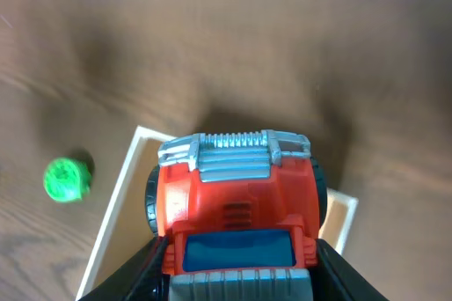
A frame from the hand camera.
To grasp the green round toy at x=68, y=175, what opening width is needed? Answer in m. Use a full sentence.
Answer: The physical width of the green round toy at x=68, y=175 comes out to 0.055 meters.
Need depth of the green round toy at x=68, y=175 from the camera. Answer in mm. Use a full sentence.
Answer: The green round toy at x=68, y=175 appears at a camera distance of 344 millimeters.
